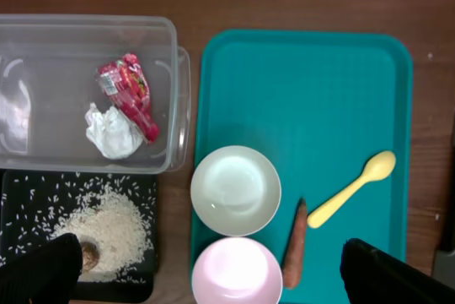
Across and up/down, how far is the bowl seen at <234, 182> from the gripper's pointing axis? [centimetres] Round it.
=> 3 cm right, then 15 cm down
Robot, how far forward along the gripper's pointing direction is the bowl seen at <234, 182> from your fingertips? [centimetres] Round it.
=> 28 cm
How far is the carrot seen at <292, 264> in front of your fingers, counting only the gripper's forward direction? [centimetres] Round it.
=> 20 cm
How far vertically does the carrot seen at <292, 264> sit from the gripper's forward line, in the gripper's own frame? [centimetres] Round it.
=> 24 cm down
